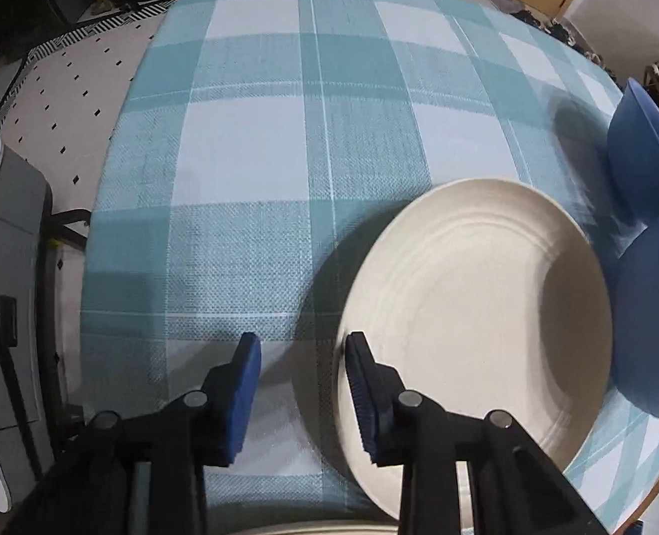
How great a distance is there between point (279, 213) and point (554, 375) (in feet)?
0.66

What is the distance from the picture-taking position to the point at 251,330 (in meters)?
0.14

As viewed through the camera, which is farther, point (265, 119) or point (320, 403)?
point (265, 119)

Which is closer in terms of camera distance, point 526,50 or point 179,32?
point 179,32

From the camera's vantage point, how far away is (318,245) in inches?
6.05

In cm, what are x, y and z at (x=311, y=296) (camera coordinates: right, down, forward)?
(-0.9, 1.4, 14.8)

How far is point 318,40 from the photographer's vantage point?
18.6 cm

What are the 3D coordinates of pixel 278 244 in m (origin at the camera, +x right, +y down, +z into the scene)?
(-0.025, -0.012, 0.151)

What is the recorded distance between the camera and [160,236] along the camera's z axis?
14.4cm

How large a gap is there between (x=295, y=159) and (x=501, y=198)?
0.12 meters

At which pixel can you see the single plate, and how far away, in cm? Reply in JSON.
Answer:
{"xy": [476, 319], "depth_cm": 15.4}

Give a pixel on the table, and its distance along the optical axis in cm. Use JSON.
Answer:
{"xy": [285, 140], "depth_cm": 16.4}

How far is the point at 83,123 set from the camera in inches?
23.73

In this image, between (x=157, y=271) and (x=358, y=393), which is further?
(x=157, y=271)

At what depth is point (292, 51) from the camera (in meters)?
0.18

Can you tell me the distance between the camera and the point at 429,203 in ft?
0.46

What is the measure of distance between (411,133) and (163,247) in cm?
16.1

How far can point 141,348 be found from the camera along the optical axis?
0.432ft

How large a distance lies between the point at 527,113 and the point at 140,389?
34.1 cm
